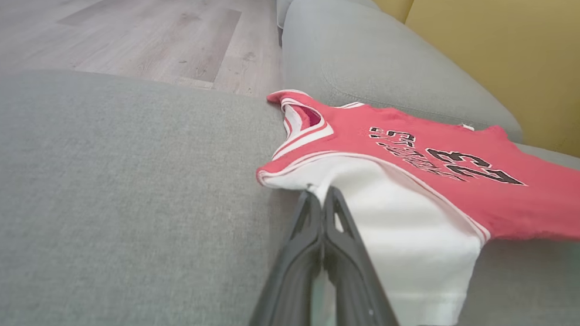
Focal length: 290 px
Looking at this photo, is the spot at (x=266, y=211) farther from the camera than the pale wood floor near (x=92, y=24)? no
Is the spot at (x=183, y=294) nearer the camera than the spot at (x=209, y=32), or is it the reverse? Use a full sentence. Between the spot at (x=183, y=294) and the spot at (x=209, y=32), the lens is nearest to the spot at (x=183, y=294).
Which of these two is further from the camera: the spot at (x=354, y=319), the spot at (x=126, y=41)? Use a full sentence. Comparing how far the spot at (x=354, y=319) and the spot at (x=126, y=41) are from the camera, the farther is the spot at (x=126, y=41).
